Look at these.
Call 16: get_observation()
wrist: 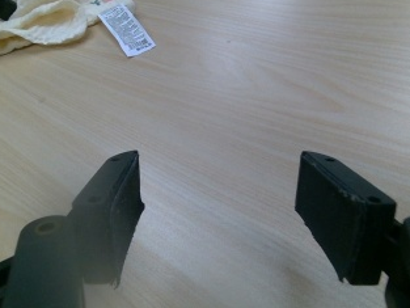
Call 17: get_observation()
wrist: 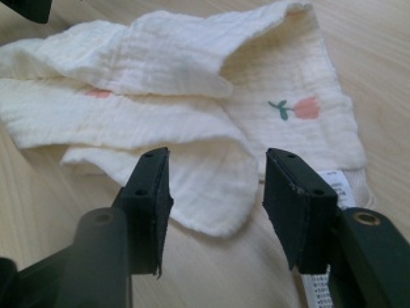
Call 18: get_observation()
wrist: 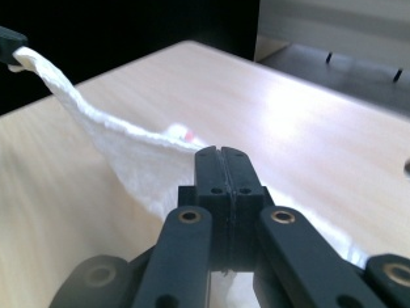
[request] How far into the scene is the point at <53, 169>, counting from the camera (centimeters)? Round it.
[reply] About 38 cm from the camera.
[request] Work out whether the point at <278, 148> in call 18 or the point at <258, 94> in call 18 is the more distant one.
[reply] That would be the point at <258, 94> in call 18.
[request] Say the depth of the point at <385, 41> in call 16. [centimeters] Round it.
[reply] Close to 21 cm.
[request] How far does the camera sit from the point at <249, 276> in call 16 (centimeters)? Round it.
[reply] It's 12 cm away.
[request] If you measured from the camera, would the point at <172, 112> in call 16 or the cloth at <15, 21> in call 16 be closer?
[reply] It looks like the point at <172, 112> in call 16 is nearer.
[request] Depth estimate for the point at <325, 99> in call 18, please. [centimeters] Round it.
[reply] Looks like 44 cm.
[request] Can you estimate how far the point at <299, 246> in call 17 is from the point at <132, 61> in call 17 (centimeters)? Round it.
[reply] Roughly 16 cm in a straight line.
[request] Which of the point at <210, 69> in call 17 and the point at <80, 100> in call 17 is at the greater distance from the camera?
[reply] It's the point at <80, 100> in call 17.
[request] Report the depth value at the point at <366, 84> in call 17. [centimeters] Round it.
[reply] The depth is 17 cm.
